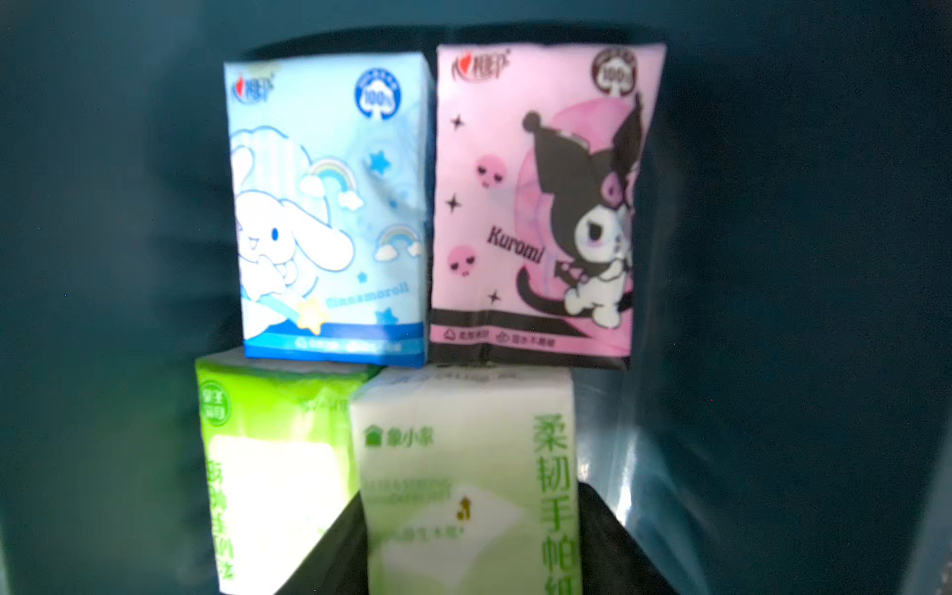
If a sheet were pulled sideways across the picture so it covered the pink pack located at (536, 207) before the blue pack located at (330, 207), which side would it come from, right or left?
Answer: right
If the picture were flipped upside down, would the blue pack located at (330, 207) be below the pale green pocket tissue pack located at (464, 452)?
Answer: yes
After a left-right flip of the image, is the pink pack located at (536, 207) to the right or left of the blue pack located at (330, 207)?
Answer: left
